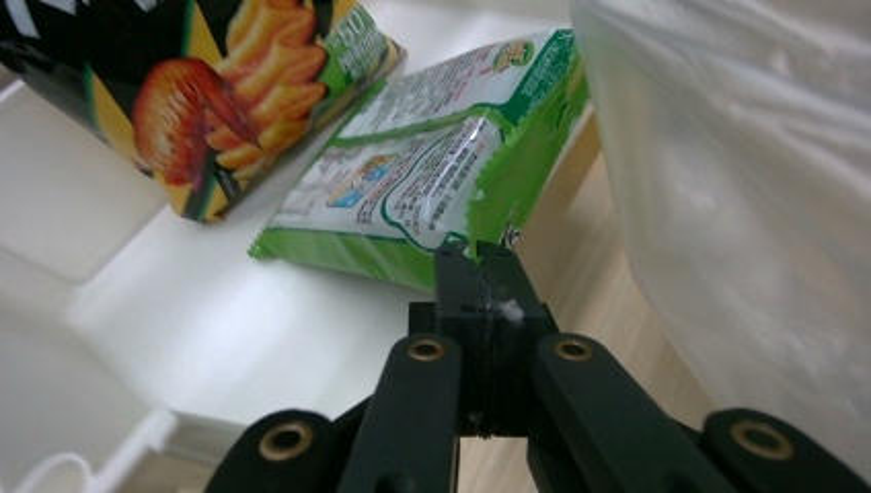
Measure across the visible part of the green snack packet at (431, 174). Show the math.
Real size: about 10.2 cm
Opposite edges: (355, 274), (542, 31)
Apparent size = sqrt((542 - 355)^2 + (274 - 31)^2) = 307 px
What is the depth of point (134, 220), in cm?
23.8
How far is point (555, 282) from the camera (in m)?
0.17
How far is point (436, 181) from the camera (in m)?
0.12
